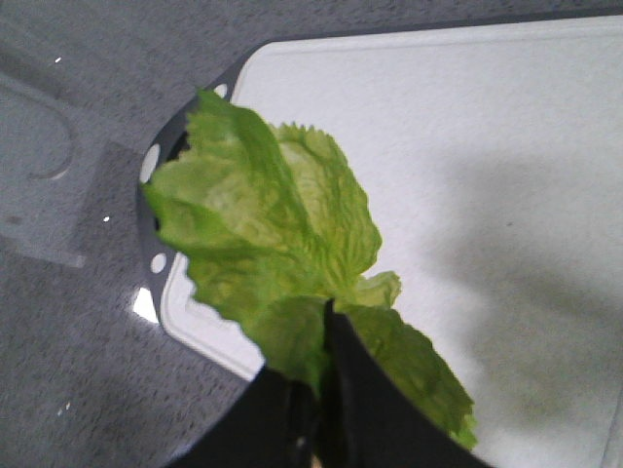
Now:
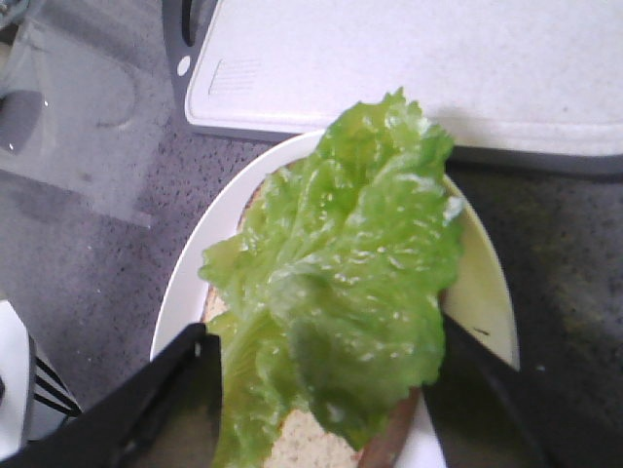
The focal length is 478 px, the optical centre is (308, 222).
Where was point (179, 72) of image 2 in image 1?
[154, 268]
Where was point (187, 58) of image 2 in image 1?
[162, 255]
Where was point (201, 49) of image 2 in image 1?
[177, 253]
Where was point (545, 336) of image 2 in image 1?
out of view
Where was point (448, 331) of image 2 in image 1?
on the gripper
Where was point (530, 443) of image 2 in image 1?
on the gripper
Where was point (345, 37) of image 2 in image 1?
hidden
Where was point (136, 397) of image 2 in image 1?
on the gripper
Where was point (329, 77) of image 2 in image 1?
hidden
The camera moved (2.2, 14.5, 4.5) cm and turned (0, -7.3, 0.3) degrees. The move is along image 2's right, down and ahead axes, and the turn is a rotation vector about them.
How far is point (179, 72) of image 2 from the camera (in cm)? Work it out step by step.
Same point in image 1: (154, 268)
Lens distortion: small
Without the rotation = (154, 268) rotated by (0, 7.3, -0.3) degrees = (219, 267)
Shift in y = 267 - 72 = 195 px
Pixels from centre = 267 - 222 = 45 px
Depth = (focal length · move down - pixels from centre · move ahead) / shift = (478 · 14.5 - 45 · 4.5) / 195 = (6931 - 202.5) / 195 = 6728.5 / 195 = 34.5 cm
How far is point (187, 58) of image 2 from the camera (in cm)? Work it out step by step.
Same point in image 1: (162, 255)
Lens distortion: small
Without the rotation = (162, 255) rotated by (0, 7.3, -0.3) degrees = (227, 255)
Shift in y = 255 - 58 = 197 px
Pixels from centre = 255 - 222 = 33 px
Depth = (focal length · move down - pixels from centre · move ahead) / shift = (478 · 14.5 - 33 · 4.5) / 197 = (6931 - 148.5) / 197 = 6782.5 / 197 = 34.4 cm
